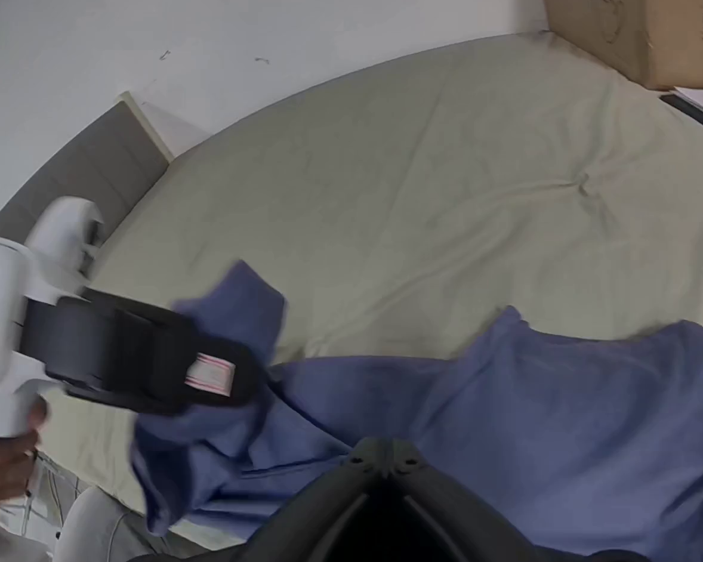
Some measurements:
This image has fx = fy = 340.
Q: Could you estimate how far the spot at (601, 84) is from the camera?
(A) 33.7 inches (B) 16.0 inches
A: B
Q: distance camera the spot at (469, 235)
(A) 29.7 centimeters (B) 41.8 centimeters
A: A
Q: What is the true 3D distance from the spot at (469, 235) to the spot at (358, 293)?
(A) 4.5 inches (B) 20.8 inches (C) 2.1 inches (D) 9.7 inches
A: A
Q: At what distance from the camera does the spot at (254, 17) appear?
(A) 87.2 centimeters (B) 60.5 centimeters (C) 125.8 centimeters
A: A
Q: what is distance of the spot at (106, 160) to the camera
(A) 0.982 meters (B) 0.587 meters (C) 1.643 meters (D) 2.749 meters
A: A
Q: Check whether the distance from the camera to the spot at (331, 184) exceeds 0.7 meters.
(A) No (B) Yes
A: A
